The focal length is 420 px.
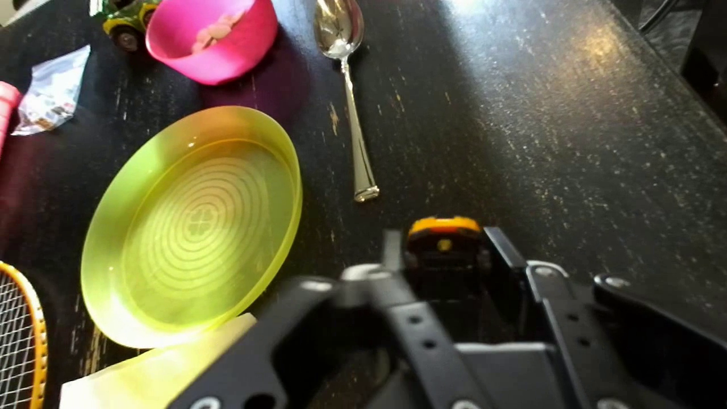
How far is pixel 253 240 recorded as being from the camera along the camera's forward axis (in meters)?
0.294

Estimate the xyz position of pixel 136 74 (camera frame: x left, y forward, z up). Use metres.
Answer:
(0.245, 0.445, 0.142)

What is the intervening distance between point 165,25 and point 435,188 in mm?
305

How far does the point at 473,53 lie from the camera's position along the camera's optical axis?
0.977 feet

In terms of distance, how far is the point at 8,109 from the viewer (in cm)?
48.2

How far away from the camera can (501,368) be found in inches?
3.52

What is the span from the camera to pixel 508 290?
141 mm

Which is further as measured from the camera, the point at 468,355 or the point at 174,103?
the point at 174,103

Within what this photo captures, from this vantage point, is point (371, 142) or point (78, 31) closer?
point (371, 142)

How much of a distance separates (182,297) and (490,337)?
210 millimetres

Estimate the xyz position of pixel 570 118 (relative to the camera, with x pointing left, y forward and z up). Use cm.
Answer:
(-12.2, 25.0, 5.3)

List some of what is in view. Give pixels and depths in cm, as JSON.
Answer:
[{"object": "pink bowl", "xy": [244, 51], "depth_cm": 35.3}, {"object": "pale paper", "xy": [159, 366], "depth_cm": 26.9}, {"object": "spoon", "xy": [355, 124], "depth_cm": 30.1}, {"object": "racket", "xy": [37, 335], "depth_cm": 31.1}, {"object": "green plate", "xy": [199, 228], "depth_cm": 31.9}, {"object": "bench", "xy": [568, 142], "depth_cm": 24.4}]

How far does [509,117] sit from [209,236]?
0.227 meters

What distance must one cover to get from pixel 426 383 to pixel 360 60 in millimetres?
302

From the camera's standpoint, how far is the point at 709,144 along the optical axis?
21.6cm

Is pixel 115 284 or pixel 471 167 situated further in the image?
pixel 115 284

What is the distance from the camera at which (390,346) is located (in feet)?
0.310

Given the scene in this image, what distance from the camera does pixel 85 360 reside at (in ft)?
1.006
